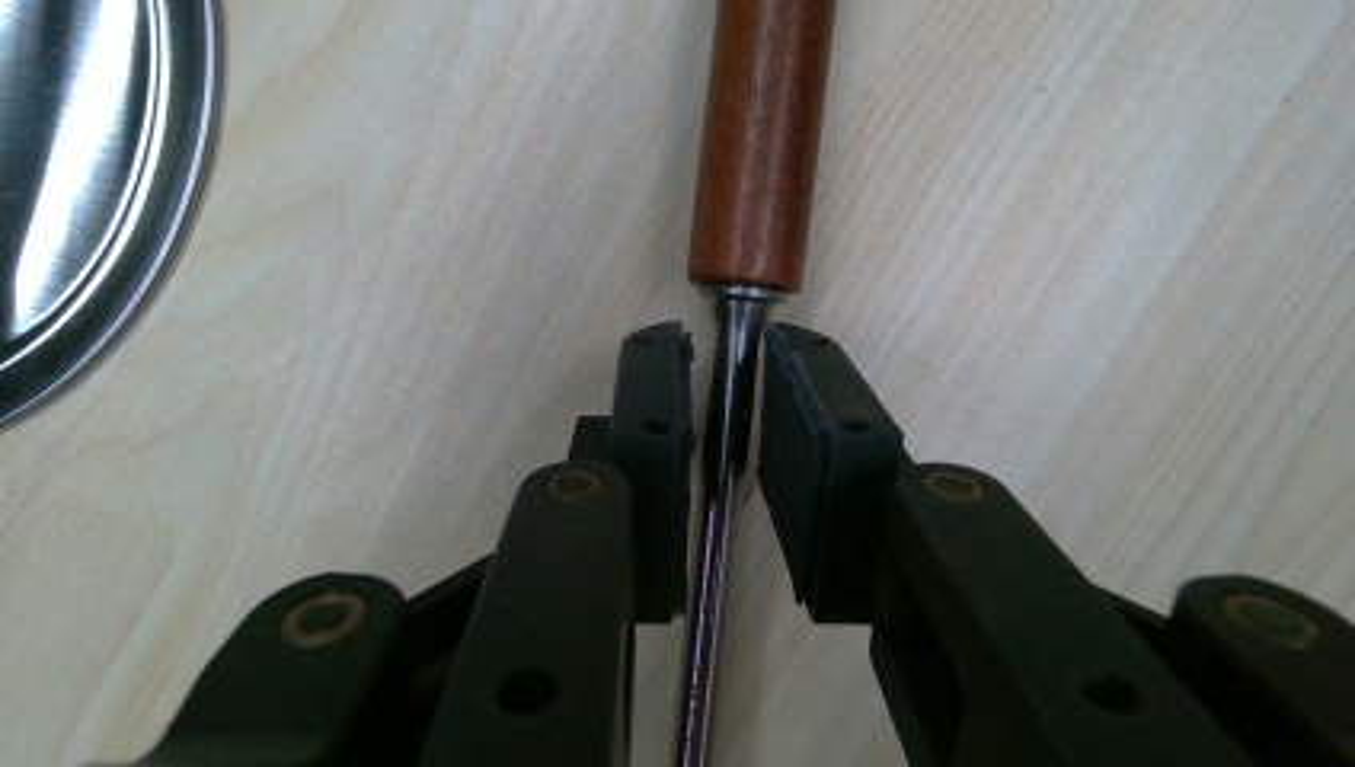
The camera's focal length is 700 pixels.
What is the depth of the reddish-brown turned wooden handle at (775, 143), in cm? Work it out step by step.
Actual size ≈ 1.6 cm
Endpoints: (703, 135), (817, 148)
Size in pixels = √((817 - 703)² + (148 - 135)²) = 115 px
Distance = focal length · actual size / size in pixels = 700 · 1.6 / 115 = 9.7 cm
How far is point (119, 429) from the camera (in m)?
0.125
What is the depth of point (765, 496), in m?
0.099
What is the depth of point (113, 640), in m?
0.128
